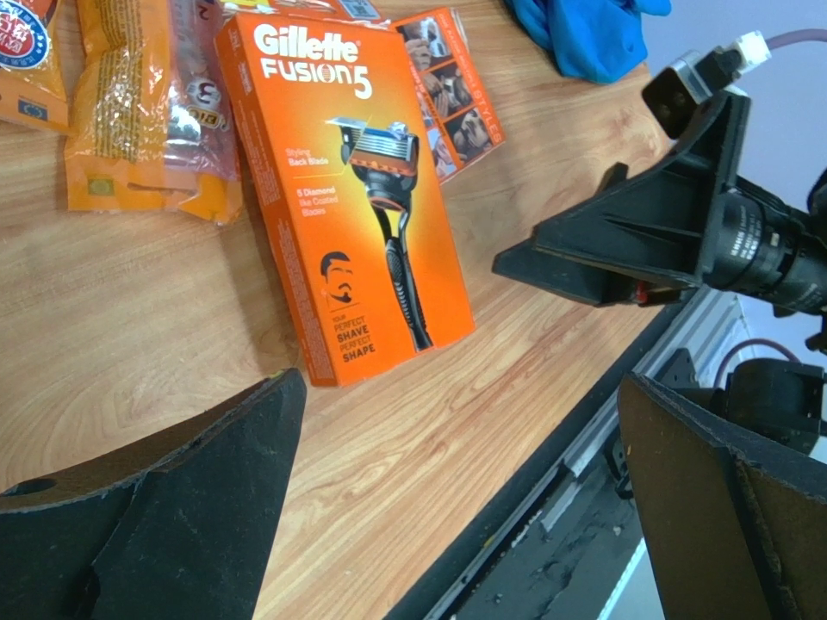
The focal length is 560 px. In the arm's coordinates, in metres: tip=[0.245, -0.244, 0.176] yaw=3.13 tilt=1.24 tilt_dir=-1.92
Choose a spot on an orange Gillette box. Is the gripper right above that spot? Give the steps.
Orange Gillette box: at (320, 80)
Where the gripper would land: (218, 408)
Offset right in the image ≈ 0.011 m
Offset up in the image ≈ 0.159 m
Image right, in the arm's axes = (cos(yaw), sin(yaw)) = (cos(3.13), sin(3.13)) = (-1.000, 0.012)
Image up, in the arm's axes = (-sin(yaw), cos(yaw)) = (-0.012, -1.000)
Move = offset right · image right + offset up · image up = 0.011 · (-1.000, 0.012) + 0.159 · (-0.012, -1.000) = (-0.013, -0.159) m
New position = tip + move = (0.245, -0.244) + (-0.013, -0.159) = (0.232, -0.403) m
Length of the move = √((-0.013)² + (-0.159)²) = 0.160 m
Lined up (within 0.02 m)? 0.160 ≥ 0.02, so no
